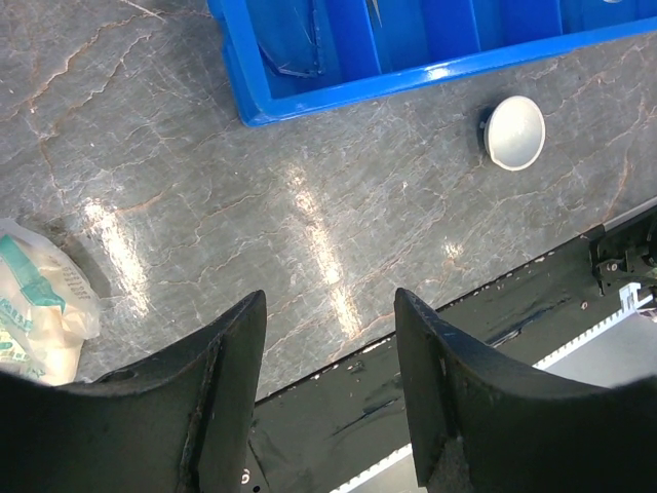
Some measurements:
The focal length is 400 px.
What's the distance from my viewpoint to the tray @ (361, 90)? Answer in millimeters.
Answer: Estimated at 237 millimeters.
Tell me the distance from the viewpoint to the spot at pixel (267, 205). Answer in millimeters.
Answer: Roughly 313 millimeters from the viewpoint.
distance camera the spot at pixel (130, 111)
Answer in millimeters.
Answer: Roughly 269 millimeters from the viewpoint.
Depth estimate for the spot at pixel (250, 181), please. Answer in millimeters.
Answer: Close to 305 millimeters.
The spot at pixel (138, 67) and the spot at pixel (611, 219): which of them is farther from the lens?
Answer: That's the spot at pixel (611, 219).
Where along the depth axis is the spot at pixel (565, 111), counting from the camera? Answer in millimeters.
Answer: Somewhere near 406 millimeters.
